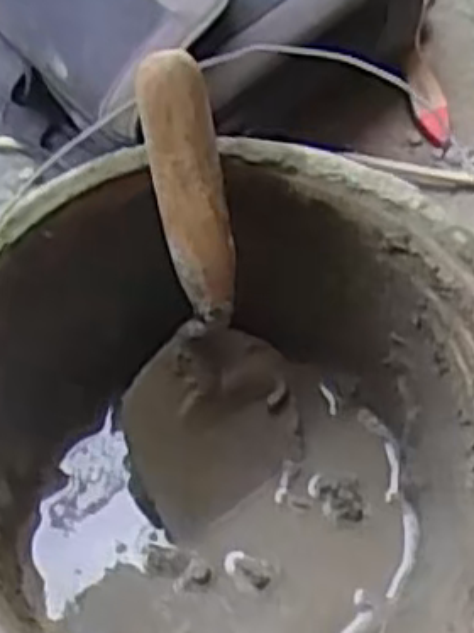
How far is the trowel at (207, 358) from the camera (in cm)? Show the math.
Endpoints: (139, 63), (242, 503)
Real span ≈ 22.0 cm
Span in pixels = √((242 - 139)² + (503 - 63)²) = 452 px
Focal length ≈ 1110 px
Depth = focal length × real span / span in pixels = 1110 × 22.0 / 452 = 54.0 cm
